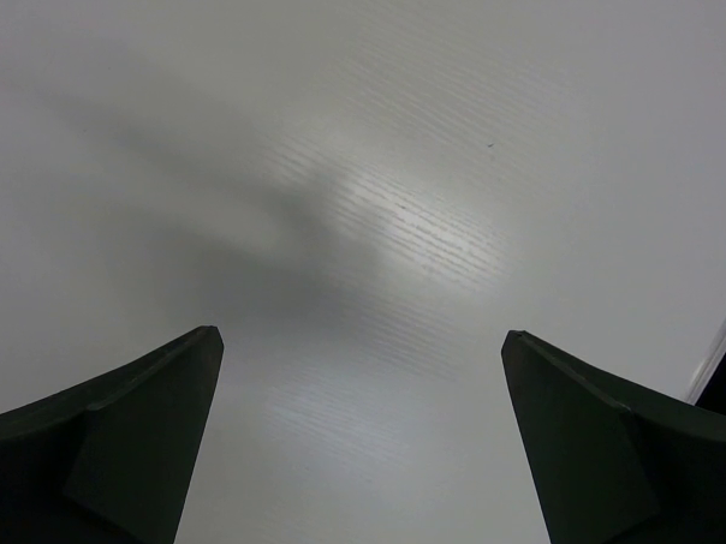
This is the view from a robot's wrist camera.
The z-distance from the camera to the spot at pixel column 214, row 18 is 253 millimeters.
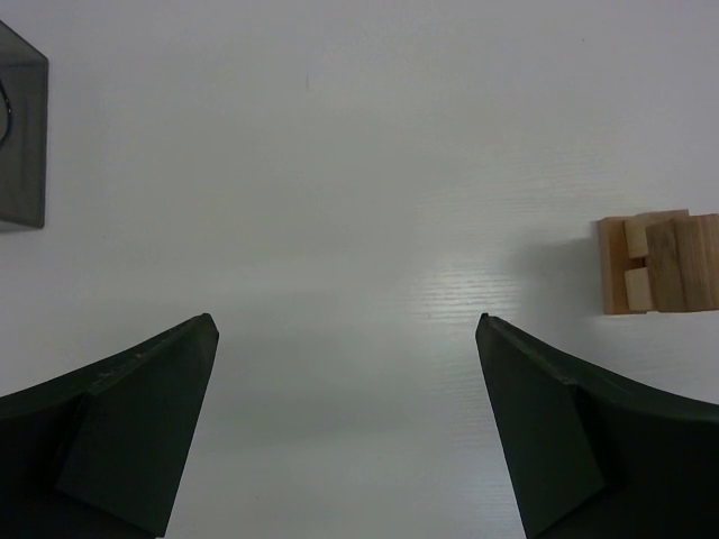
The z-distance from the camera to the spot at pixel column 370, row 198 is 354 millimeters.
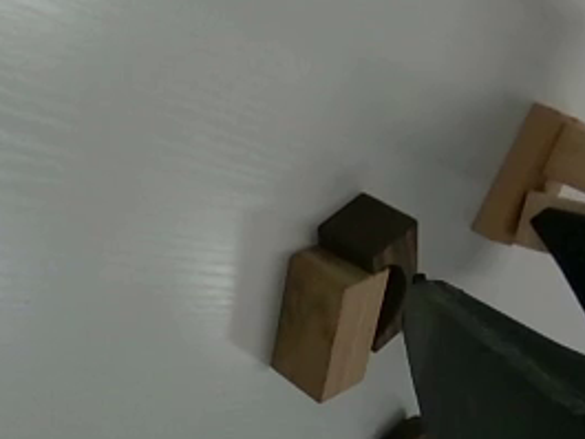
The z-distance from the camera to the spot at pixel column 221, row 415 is 375 millimeters.
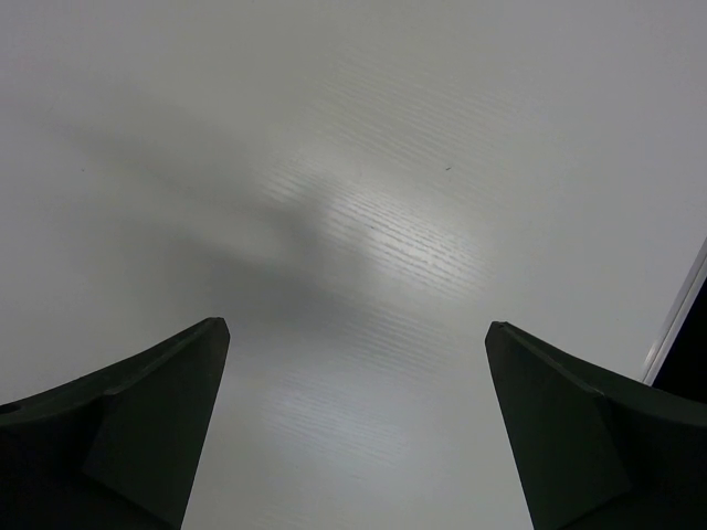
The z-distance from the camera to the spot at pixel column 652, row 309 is 320 millimeters.
